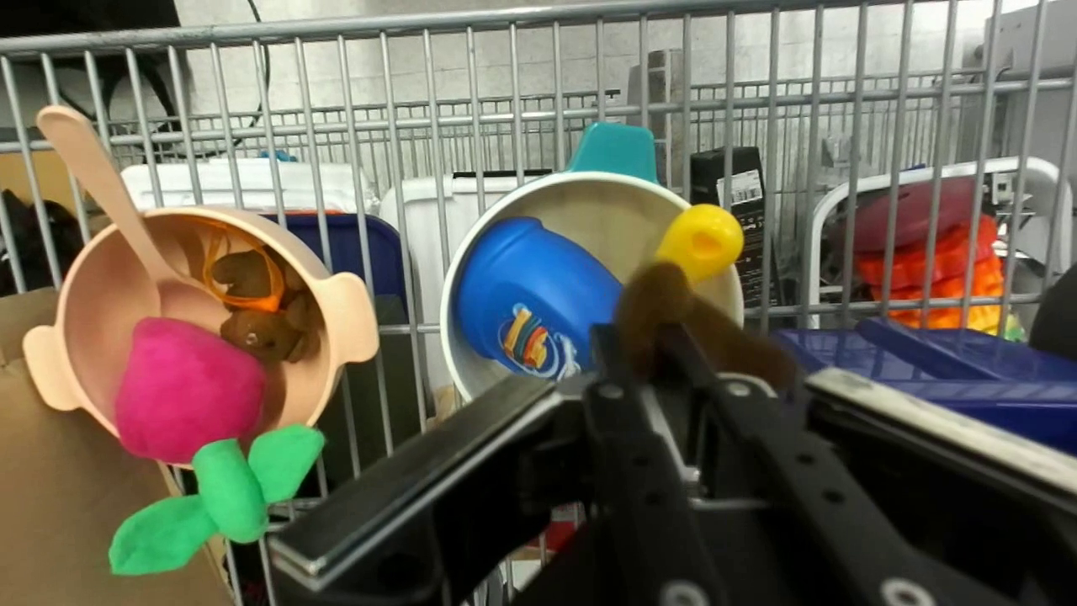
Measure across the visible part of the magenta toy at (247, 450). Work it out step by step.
Real span ≈ 8.4 cm
Endpoints: (124, 445), (319, 453)
Apparent span = sqrt((319 - 124)^2 + (453 - 445)^2) = 195 px
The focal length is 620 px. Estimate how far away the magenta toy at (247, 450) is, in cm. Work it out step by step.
Depth = focal length * real span / apparent span = 620 * 8.4 / 195 = 26.7 cm
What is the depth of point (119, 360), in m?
0.285
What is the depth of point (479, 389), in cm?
26.5
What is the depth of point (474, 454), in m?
0.103
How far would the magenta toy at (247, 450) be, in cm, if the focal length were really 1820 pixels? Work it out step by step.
Depth = focal length * real span / apparent span = 1820 * 8.4 / 195 = 78.4 cm
